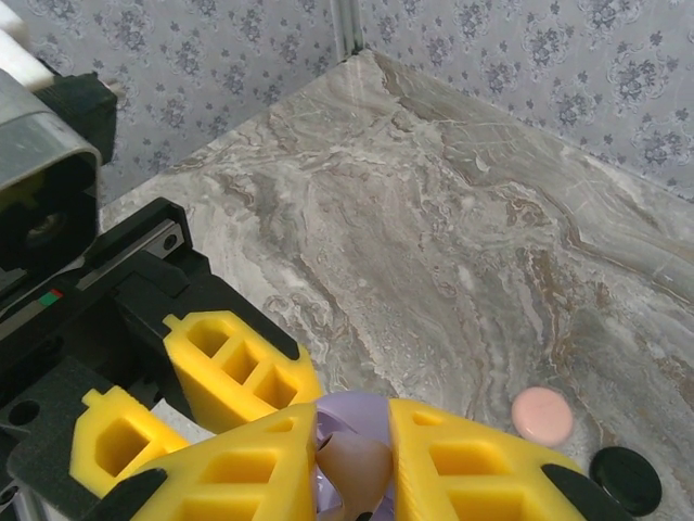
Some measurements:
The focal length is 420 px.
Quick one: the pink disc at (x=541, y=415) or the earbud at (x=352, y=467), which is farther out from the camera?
pink disc
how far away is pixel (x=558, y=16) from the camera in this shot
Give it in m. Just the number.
0.496
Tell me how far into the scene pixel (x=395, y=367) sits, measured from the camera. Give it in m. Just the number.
0.418
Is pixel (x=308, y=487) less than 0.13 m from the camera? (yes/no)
yes
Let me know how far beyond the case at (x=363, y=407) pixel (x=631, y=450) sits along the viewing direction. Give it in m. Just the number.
0.235
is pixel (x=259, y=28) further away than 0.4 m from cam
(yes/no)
yes
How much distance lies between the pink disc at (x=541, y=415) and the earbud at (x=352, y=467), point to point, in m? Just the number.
0.324
